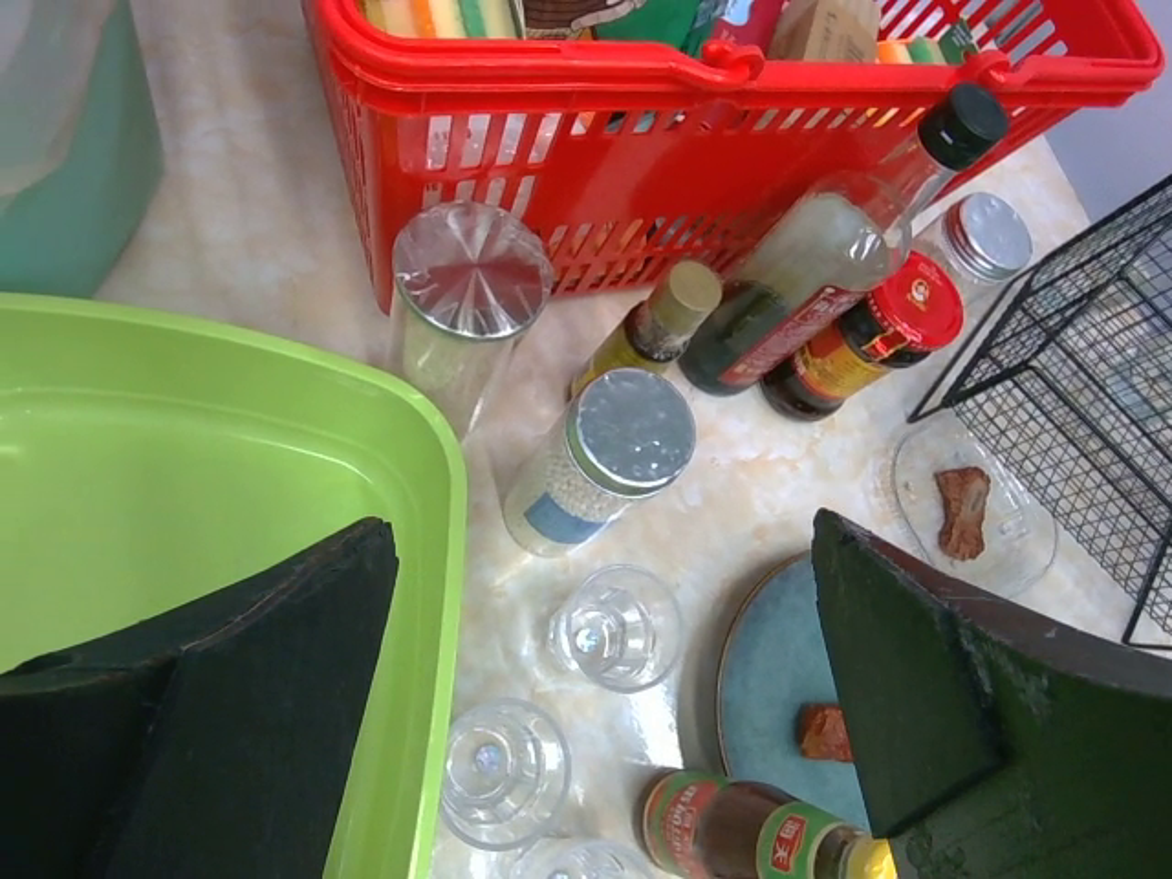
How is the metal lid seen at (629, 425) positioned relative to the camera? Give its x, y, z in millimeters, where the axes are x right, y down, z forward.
(15, -6, 311)

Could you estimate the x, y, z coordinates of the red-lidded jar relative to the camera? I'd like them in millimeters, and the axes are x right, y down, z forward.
(183, -72, 411)

